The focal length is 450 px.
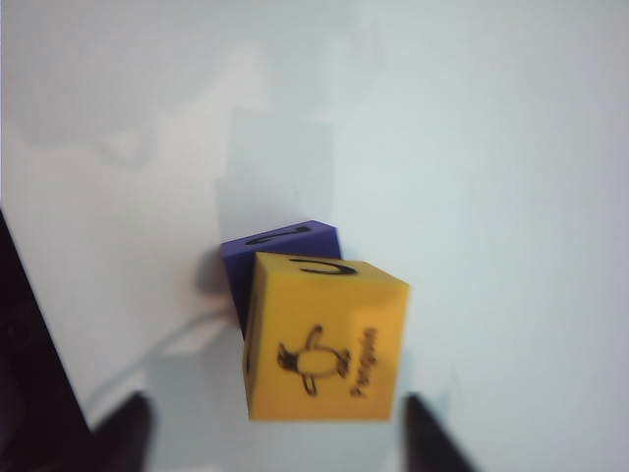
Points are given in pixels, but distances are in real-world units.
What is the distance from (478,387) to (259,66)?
0.740 feet

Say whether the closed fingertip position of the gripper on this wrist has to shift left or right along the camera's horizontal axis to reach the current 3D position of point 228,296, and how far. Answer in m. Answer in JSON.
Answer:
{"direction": "left", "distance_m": 0.040}

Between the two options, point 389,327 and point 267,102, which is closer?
point 389,327

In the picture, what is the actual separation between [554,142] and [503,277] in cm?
8.6

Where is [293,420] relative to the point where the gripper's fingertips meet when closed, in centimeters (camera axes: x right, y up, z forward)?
(0.0, -2.4, 5.3)

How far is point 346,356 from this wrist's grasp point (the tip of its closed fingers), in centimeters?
5.6

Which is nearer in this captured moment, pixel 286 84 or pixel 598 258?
pixel 286 84

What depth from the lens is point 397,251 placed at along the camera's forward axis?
0.834 ft

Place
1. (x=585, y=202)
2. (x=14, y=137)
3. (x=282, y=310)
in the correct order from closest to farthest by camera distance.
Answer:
(x=282, y=310)
(x=14, y=137)
(x=585, y=202)

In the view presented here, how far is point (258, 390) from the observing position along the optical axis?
0.144 meters

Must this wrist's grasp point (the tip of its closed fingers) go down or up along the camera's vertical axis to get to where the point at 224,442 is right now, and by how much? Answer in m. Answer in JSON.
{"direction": "down", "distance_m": 0.077}

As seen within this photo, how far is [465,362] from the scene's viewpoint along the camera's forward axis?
27.3 cm

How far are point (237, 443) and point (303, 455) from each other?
0.039m

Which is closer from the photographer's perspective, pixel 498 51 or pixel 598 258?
pixel 498 51

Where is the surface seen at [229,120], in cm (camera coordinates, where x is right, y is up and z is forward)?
(-4.6, 5.7, 22.5)

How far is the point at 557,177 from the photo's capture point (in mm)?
270

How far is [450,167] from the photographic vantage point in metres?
0.254

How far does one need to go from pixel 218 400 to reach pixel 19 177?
0.485 feet

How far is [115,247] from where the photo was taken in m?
0.221

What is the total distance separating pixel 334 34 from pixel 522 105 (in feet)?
0.381

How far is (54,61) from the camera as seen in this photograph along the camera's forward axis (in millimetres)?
205

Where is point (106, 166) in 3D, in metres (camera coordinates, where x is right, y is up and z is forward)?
(-0.103, 0.033, 0.216)

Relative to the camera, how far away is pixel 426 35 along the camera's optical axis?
241 mm

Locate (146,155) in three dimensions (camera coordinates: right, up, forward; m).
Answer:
(-0.085, 0.038, 0.219)

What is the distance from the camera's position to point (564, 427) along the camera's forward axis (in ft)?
0.966

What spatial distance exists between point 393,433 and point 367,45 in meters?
0.221

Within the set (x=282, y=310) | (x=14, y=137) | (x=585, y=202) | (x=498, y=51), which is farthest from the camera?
(x=585, y=202)
